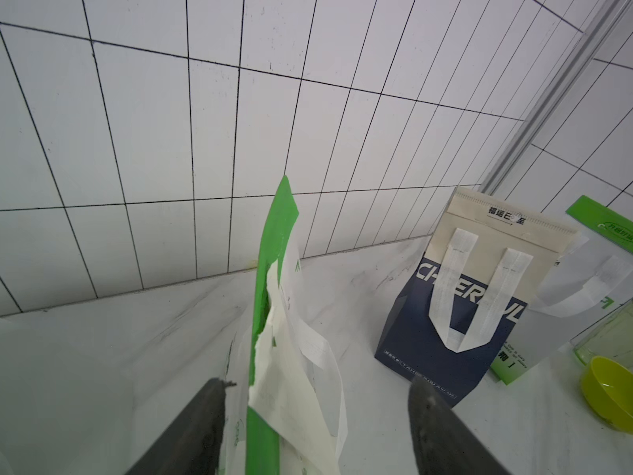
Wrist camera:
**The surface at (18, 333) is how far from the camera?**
It's 19 centimetres away.

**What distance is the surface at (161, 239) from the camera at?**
It's 38 centimetres away.

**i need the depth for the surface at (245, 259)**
Roughly 48 centimetres.

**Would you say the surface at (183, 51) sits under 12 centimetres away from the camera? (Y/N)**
N

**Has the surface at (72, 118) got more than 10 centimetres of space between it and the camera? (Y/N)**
Y

